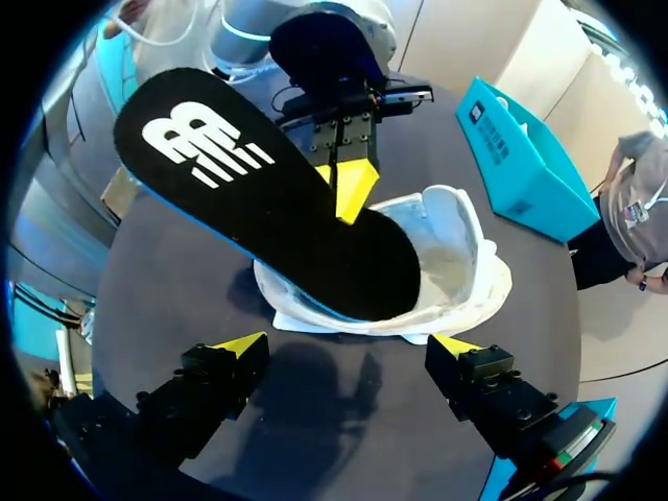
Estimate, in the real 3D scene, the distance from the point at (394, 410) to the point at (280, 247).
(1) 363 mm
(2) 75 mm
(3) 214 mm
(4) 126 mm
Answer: (3) 214 mm
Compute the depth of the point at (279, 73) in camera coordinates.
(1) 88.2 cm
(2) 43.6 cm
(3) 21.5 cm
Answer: (2) 43.6 cm
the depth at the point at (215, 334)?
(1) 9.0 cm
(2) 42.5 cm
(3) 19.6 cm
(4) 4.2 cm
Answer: (3) 19.6 cm
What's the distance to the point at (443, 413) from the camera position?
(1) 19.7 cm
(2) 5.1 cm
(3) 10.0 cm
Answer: (1) 19.7 cm
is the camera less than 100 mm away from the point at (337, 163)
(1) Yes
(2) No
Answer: (2) No
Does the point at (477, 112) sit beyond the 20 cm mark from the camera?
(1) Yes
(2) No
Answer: (1) Yes
